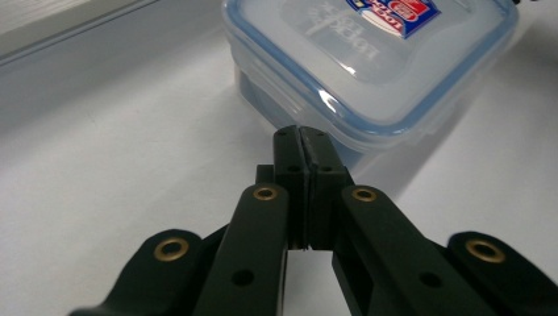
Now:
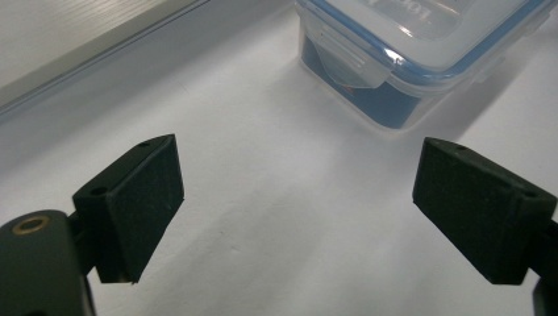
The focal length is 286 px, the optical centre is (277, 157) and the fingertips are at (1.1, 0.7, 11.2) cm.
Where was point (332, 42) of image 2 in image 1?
[265, 80]
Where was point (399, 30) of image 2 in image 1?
[342, 71]
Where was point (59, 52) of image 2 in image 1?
out of view
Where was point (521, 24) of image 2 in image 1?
[473, 69]
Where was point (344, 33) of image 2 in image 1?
[278, 72]
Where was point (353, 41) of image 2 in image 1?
[288, 82]
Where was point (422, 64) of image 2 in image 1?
[366, 116]
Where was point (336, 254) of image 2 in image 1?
out of view
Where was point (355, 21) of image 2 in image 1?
[292, 58]
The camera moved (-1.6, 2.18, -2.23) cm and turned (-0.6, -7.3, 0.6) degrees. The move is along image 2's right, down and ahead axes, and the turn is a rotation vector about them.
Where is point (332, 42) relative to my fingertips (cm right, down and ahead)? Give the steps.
Same point in image 1: (265, 80)
Lens distortion: small
With the camera's turn undone = (265, 80) rotated by (0.6, 7.3, -0.6) degrees = (301, 77)
Shift in y = 77 - 42 = 35 px
Pixels from centre = 77 - 157 = -80 px
Depth = (focal length · move down - pixels from centre · move ahead) / shift = (286 · 2.18 - (-80) · (-2.23)) / 35 = (623.48 - 178.4) / 35 = 445.08 / 35 = 12.7 cm
Right of the camera = (x - centre x) · depth / focal length = (332 - 277) · 12.7 / 286 = 2.4 cm
Down from the camera = (y - centre y) · depth / focal length = (42 - 157) · 12.7 / 286 = -5.1 cm
From the fingertips = (right, down, depth) - fingertips = (2.4, -5.1, 12.7) - (1.1, 0.7, 11.2) = (1.3, -5.8, 1.5) cm
If I closed now, would that point be between the fingertips? no
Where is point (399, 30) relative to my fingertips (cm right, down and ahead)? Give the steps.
Same point in image 1: (342, 71)
Lens distortion: small
With the camera's turn undone = (342, 71) rotated by (0.6, 7.3, -0.6) degrees = (381, 63)
Shift in y = 63 - 30 = 33 px
Pixels from centre = 63 - 157 = -94 px
Depth = (focal length · move down - pixels from centre · move ahead) / shift = (286 · 2.18 - (-94) · (-2.23)) / 33 = (623.48 - 209.62) / 33 = 413.86 / 33 = 12.5 cm
Right of the camera = (x - centre x) · depth / focal length = (399 - 277) · 12.5 / 286 = 5.3 cm
Down from the camera = (y - centre y) · depth / focal length = (30 - 157) · 12.5 / 286 = -5.6 cm
From the fingertips = (right, down, depth) - fingertips = (5.3, -5.6, 12.5) - (1.1, 0.7, 11.2) = (4.2, -6.3, 1.3) cm
If I closed now, would that point be between the fingertips? no
